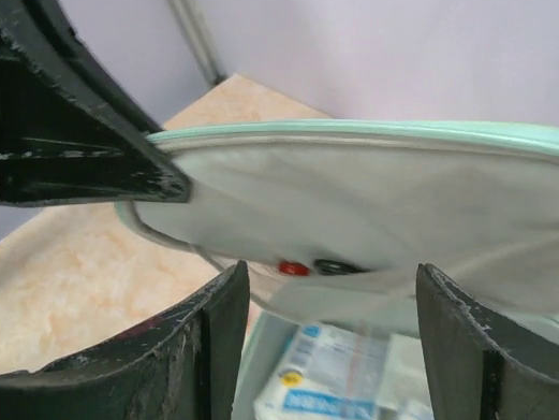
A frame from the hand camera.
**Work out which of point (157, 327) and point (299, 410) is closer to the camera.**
point (157, 327)

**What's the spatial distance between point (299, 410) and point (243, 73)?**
0.580 metres

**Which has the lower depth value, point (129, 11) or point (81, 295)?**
point (81, 295)

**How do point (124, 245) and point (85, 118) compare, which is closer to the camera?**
point (85, 118)

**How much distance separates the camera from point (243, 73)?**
0.794 metres

